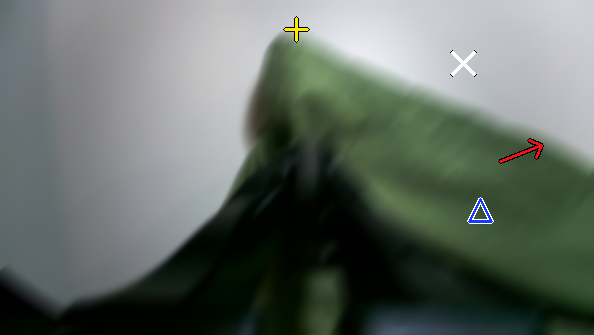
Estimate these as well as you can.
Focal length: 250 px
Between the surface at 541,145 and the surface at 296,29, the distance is 6.2 inches.
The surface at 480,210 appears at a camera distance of 5.4 inches.
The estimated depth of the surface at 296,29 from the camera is 6.0 inches.
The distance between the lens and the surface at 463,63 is 6.1 inches.
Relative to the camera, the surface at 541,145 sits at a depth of 5.6 inches.
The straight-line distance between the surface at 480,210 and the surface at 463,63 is 3.5 inches.
